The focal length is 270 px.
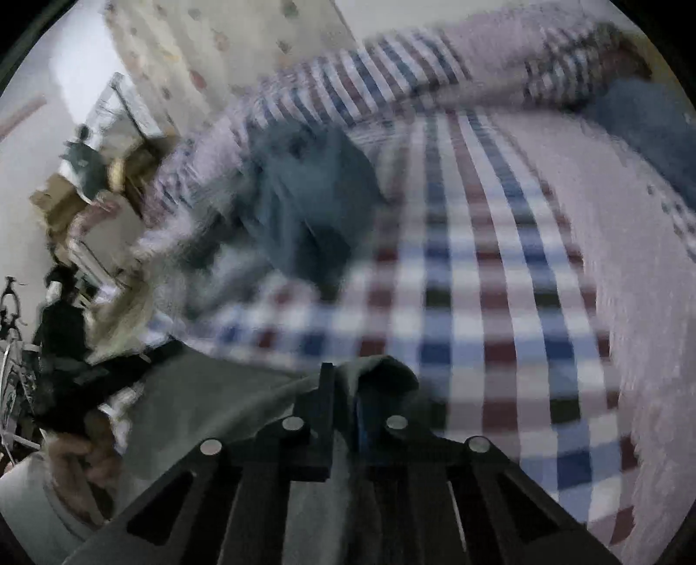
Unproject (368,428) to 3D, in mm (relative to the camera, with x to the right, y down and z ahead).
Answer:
(8, 40, 77)

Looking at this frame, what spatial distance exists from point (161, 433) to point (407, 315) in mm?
255

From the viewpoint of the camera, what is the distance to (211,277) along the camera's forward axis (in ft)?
1.008

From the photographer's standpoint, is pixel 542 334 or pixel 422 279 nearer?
pixel 542 334

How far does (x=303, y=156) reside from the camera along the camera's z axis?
26.0 centimetres

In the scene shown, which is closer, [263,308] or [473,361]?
[473,361]

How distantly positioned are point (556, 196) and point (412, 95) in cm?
42.8

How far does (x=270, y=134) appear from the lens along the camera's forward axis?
1.106 feet

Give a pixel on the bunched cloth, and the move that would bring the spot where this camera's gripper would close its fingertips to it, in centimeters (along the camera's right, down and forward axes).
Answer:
(226, 400), offset (-9.3, 4.1, 5.8)

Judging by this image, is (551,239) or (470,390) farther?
(551,239)

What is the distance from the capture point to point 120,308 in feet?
1.277

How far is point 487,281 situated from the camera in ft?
0.668

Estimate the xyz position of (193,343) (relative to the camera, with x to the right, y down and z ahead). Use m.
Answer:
(-0.173, 0.048, 0.274)

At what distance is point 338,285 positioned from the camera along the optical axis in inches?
9.88

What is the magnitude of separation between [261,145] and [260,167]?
52mm

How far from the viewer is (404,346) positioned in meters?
0.197

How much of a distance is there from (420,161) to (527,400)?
0.352 m

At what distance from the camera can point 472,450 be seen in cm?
6.2
